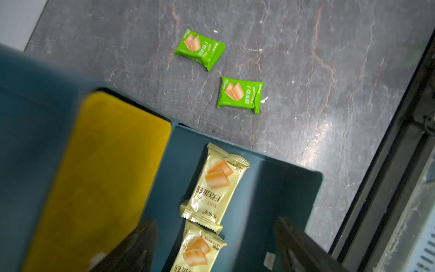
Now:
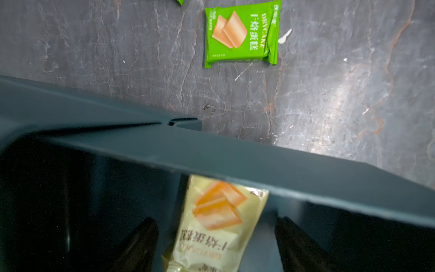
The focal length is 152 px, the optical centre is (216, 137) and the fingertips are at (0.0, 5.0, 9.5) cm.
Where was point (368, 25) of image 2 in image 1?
[307, 103]
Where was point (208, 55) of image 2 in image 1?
[220, 101]
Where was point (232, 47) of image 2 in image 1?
[235, 99]
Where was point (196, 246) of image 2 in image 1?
[203, 198]
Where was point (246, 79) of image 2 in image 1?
[240, 119]
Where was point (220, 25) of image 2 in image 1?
[230, 87]
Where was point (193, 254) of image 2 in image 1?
[201, 203]
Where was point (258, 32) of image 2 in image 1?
[250, 95]
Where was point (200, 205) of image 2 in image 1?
[210, 173]
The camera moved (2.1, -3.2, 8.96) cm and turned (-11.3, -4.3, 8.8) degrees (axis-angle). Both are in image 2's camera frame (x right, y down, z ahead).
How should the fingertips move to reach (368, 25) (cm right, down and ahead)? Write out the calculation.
In image 1: (307, 103)
Lens distortion: small
Without the rotation = (307, 103) rotated by (11.3, 4.3, -8.8) degrees = (322, 50)
Parallax in x = 322 - 368 = -46 px
Pixels from centre = 322 - 216 = 106 px
Depth = (focal length × move right - pixels from centre × move ahead) / parallax = (152 × 2.1 - 106 × 8.96) / (-46) = (319.2 - 949.76) / (-46) = -630.56 / (-46) = 13.7 cm
Right of the camera ≈ 13.8 cm
Down from the camera ≈ -9.5 cm
Offset = (right, down, depth) - fingertips = (13.8, -9.5, 13.7) - (0.0, 5.0, 9.5) = (13.8, -14.5, 4.2) cm
Is that point where the fingertips would close? no
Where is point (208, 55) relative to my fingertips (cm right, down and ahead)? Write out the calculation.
In image 1: (220, 101)
Lens distortion: small
Without the rotation = (220, 101) rotated by (11.3, 4.3, -8.8) degrees = (224, 66)
Parallax in x = 224 - 208 = 16 px
Pixels from centre = 224 - 216 = 8 px
Depth = (focal length × move right - pixels from centre × move ahead) / parallax = (152 × 2.1 - 8 × 8.96) / 16 = (319.2 - 71.68) / 16 = 247.52 / 16 = 15.5 cm
Right of the camera ≈ -0.8 cm
Down from the camera ≈ -7.9 cm
Offset = (right, down, depth) - fingertips = (-0.8, -7.9, 15.5) - (0.0, 5.0, 9.5) = (-0.8, -12.9, 6.0) cm
Is that point where the fingertips would close? no
